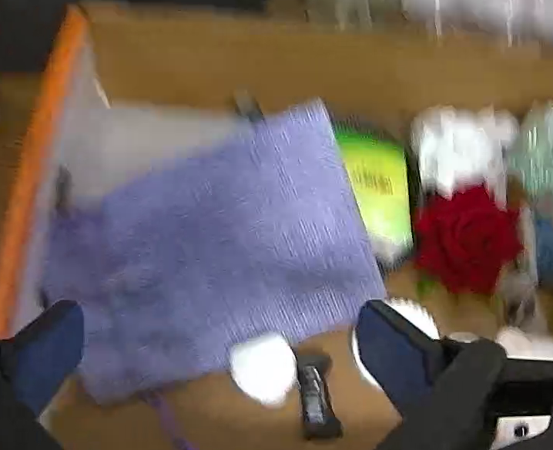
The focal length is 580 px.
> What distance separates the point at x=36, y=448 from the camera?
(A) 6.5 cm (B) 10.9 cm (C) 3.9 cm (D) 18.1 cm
(A)
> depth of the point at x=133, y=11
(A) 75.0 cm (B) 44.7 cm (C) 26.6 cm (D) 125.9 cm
(C)
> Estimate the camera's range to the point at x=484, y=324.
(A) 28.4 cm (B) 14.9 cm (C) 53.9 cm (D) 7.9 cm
(A)
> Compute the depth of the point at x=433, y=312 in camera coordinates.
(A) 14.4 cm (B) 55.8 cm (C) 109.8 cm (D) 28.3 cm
(D)
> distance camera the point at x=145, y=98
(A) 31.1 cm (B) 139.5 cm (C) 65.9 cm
(A)
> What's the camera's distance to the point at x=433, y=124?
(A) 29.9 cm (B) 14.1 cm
(A)
